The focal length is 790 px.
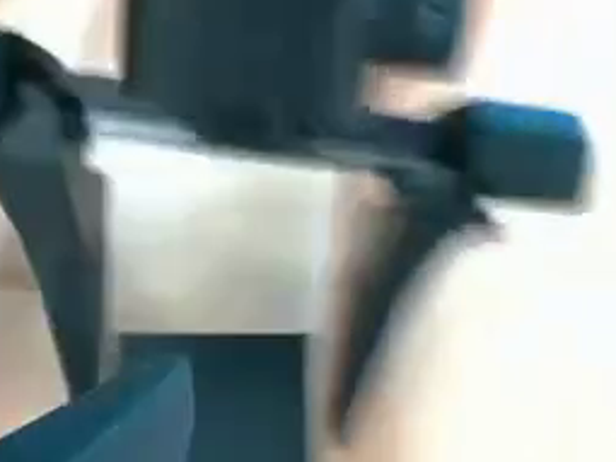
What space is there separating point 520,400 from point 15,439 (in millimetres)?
196

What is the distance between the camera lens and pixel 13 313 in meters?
0.251

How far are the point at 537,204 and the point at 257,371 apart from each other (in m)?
0.100

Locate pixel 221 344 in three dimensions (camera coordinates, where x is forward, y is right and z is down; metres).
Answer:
(0.248, -0.027, 0.036)

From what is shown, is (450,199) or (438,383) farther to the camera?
(438,383)

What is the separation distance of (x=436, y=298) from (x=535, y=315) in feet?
0.114

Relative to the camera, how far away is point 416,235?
0.214 meters

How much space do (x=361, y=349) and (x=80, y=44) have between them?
6.53 inches

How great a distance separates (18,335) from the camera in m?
0.247

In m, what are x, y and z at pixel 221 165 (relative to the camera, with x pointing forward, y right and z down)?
(0.285, -0.030, -0.023)

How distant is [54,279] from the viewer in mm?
209

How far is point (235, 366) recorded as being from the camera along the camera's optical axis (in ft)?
0.804

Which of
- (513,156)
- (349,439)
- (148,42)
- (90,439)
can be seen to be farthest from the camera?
(349,439)

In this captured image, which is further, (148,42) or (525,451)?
(525,451)

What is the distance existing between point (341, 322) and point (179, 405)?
0.157m

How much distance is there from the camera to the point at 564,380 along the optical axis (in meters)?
0.250

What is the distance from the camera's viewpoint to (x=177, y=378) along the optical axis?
0.100 m

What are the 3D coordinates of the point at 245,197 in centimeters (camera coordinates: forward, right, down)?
(27.9, -2.1, -1.1)

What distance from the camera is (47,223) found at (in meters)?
0.205

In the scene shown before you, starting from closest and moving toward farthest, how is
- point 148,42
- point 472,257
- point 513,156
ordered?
point 148,42 < point 513,156 < point 472,257

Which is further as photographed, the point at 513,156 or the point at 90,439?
the point at 513,156

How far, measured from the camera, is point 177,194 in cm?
27.8

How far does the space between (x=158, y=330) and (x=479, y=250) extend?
4.43 inches
